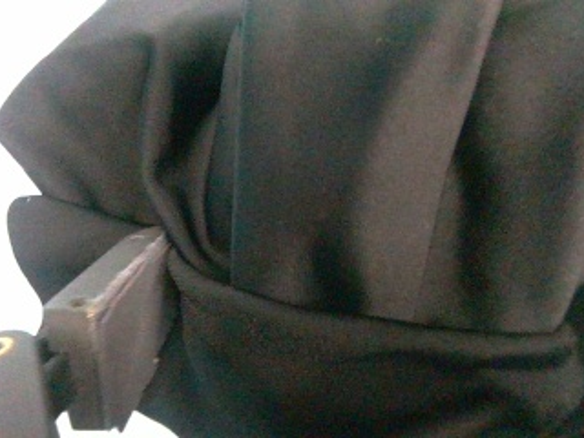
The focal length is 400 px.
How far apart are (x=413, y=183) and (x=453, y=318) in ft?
0.083

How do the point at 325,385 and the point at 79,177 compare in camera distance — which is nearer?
the point at 325,385

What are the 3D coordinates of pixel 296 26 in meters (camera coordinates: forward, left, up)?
(0.062, -0.001, 0.030)

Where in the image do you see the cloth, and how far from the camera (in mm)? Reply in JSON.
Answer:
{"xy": [358, 183], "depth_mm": 63}

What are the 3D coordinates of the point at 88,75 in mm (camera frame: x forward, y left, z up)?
(87, 44, 31)

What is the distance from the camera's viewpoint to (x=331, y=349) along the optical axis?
0.220ft

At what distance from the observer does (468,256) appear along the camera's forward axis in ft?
0.219

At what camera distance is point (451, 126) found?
61 millimetres

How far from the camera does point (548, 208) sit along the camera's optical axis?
0.204ft

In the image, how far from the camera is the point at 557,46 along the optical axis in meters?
0.059

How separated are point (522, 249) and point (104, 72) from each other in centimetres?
8.9

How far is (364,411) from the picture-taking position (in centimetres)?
6.9

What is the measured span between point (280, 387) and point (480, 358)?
1.36 inches

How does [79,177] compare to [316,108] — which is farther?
[79,177]

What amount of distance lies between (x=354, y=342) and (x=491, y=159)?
1.47 inches

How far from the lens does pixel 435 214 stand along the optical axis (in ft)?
0.214

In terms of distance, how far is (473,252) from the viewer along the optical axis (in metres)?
0.066
